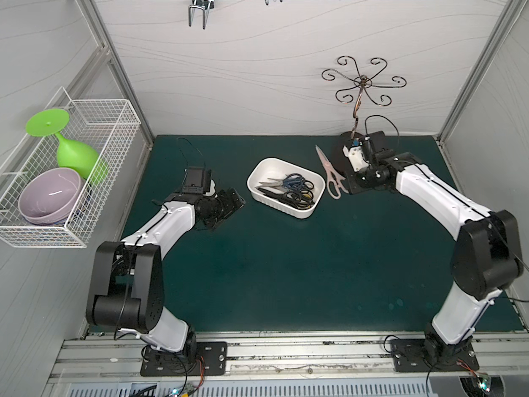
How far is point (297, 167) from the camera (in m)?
1.07
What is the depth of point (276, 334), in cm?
82.0
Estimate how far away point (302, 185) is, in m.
1.05
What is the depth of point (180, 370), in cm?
69.9
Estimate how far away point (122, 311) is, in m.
0.43
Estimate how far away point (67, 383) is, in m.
0.73
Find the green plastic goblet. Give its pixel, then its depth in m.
(86, 161), 0.641 m
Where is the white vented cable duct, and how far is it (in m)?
(99, 395), 0.712 m
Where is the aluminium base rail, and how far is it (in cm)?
(109, 360), 76.6 cm
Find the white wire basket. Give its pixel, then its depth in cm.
(72, 162), 64.7 cm
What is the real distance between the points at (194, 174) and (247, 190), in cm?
27.9
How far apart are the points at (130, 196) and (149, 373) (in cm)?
59.9
